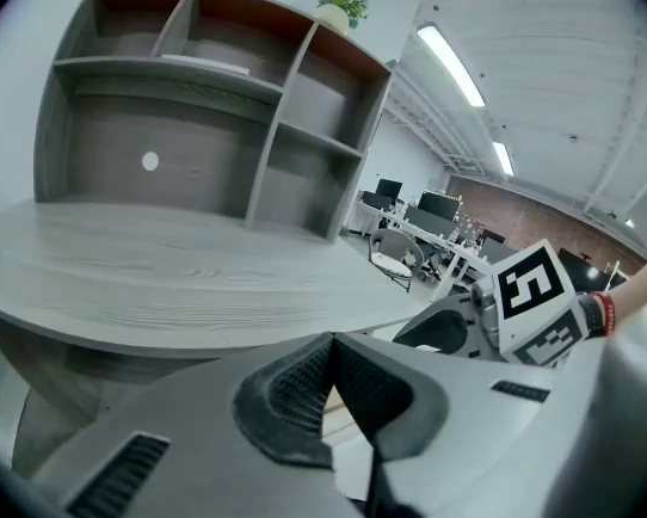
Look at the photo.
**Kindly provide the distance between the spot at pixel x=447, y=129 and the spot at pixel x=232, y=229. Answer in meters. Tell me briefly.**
Roughly 4.04 m in a straight line.

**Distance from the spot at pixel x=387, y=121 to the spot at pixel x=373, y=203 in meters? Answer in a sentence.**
I'd say 1.83 m.

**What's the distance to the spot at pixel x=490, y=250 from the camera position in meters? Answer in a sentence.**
Its depth is about 1.50 m.

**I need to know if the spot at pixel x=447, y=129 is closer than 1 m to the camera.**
No

